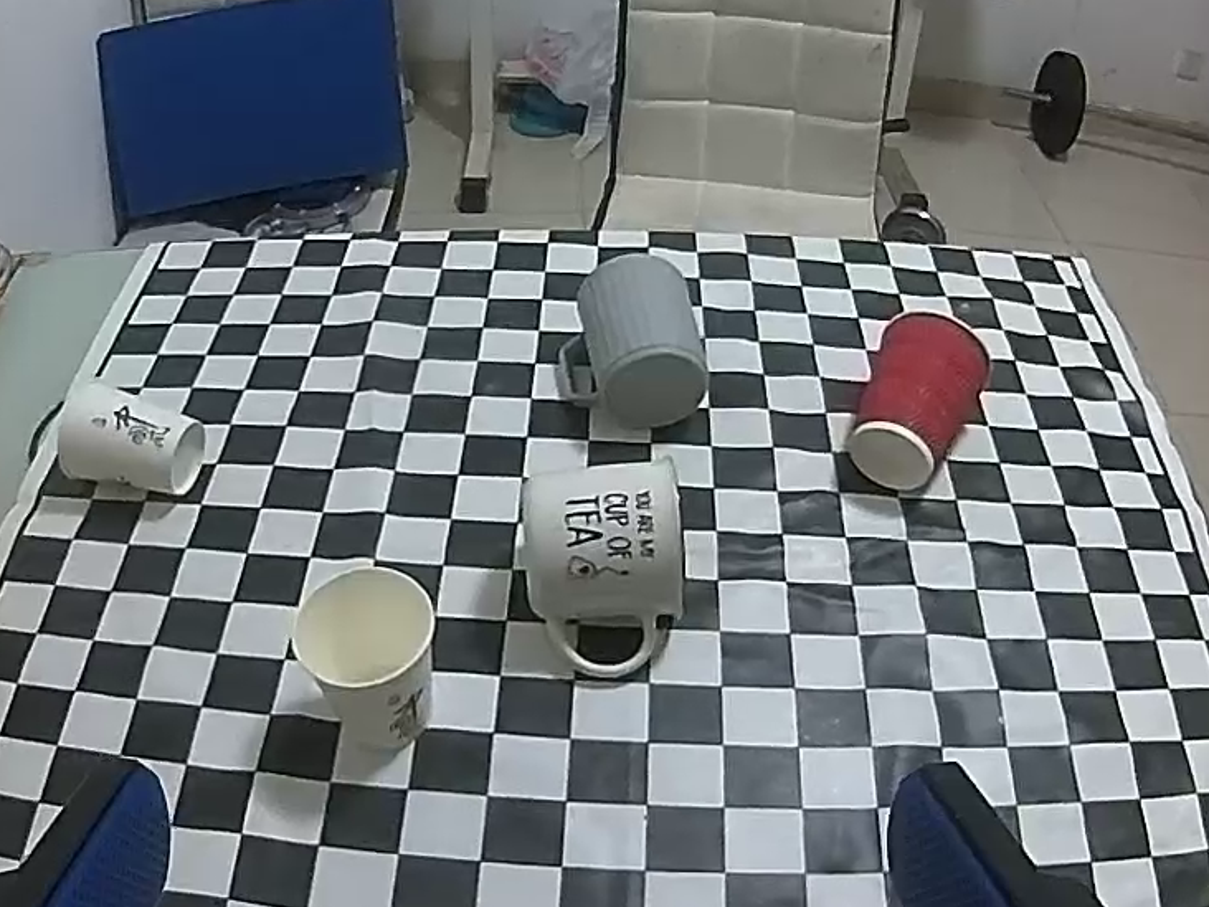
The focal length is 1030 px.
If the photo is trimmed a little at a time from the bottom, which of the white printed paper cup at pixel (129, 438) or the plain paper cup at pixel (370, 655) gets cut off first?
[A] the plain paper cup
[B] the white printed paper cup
A
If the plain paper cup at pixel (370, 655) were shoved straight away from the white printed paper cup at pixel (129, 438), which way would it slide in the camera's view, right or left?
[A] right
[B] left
A
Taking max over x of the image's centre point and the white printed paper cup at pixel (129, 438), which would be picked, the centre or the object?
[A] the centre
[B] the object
A
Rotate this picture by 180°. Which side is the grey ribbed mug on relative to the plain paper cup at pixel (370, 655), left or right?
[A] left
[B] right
A
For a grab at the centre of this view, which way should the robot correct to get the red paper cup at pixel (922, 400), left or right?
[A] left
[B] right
B
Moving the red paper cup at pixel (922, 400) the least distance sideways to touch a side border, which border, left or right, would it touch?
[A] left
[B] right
B
